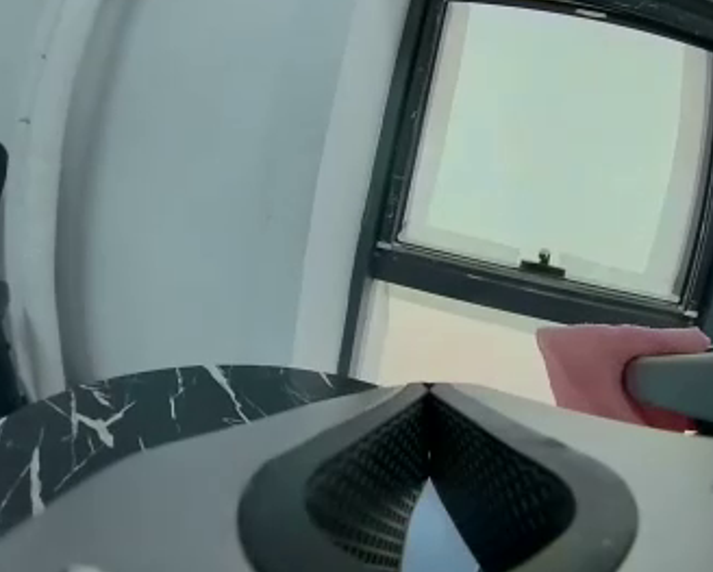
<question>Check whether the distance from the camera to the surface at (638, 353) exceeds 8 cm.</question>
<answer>yes</answer>
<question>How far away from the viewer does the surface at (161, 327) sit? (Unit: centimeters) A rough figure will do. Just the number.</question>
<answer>79</answer>
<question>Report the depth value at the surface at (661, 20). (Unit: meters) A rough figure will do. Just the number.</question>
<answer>0.40</answer>
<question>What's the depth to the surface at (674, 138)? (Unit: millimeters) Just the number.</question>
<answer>535</answer>
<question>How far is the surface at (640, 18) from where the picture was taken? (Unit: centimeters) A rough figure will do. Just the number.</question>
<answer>43</answer>
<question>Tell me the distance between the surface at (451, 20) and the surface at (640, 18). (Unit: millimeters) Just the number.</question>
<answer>500</answer>
